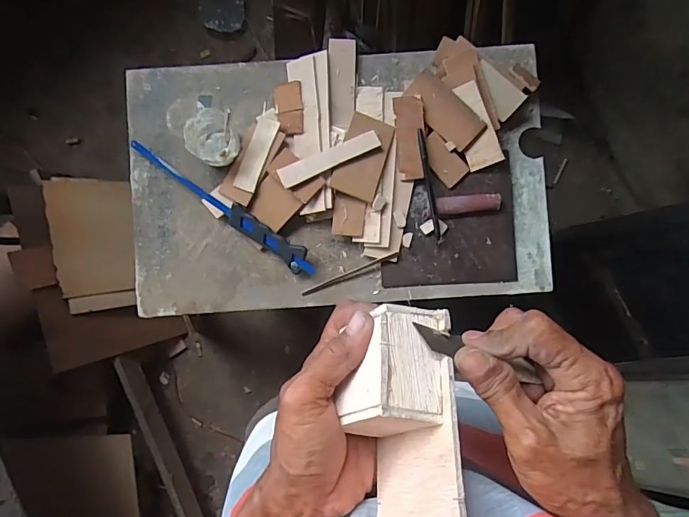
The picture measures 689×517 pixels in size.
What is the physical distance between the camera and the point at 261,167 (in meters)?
0.596

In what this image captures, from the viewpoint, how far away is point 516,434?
0.230 metres

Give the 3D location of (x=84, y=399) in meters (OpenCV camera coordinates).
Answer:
(-0.638, 0.347, 1.097)

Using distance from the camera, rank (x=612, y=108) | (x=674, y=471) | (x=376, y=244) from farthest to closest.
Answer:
1. (x=612, y=108)
2. (x=674, y=471)
3. (x=376, y=244)

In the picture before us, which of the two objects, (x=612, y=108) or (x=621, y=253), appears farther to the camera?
(x=612, y=108)

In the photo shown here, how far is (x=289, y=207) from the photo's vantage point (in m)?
0.593

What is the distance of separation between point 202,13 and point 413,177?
0.898 metres

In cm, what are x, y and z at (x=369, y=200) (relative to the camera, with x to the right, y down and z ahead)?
(3.3, -7.7, 59.2)

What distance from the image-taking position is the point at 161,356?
1151 millimetres

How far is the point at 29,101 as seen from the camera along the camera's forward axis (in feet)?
3.887

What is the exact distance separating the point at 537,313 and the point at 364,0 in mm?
1011

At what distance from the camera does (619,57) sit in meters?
0.983

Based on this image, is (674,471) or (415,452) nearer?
(415,452)

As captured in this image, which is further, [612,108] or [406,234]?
[612,108]

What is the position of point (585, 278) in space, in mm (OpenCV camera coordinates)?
(519, 44, 961)

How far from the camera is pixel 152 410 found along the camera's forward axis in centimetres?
104.7

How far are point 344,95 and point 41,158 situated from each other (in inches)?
38.48

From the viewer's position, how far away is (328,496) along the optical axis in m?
0.259

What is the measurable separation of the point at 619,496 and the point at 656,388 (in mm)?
674

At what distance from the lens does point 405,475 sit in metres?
0.255

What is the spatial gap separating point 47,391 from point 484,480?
113.3 cm

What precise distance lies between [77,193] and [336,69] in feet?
2.241

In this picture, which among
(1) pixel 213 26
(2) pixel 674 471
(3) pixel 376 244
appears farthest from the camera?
(1) pixel 213 26
